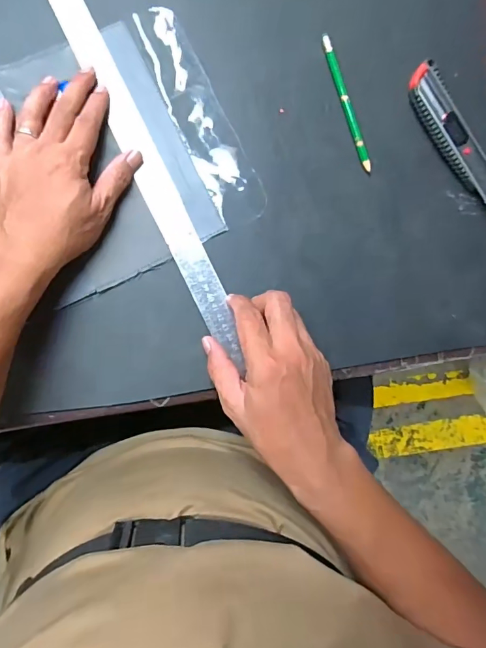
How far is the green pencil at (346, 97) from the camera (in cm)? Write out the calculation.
Opposite edges: (323, 34), (369, 174)
Actual span across the view ≈ 14.0 cm
Span in the image = sqrt((369 - 323)^2 + (174 - 34)^2) = 147 px
Focal length ≈ 420 px
Distance = focal length * actual span / span in the image = 420 * 14.0 / 147 = 40.0 cm
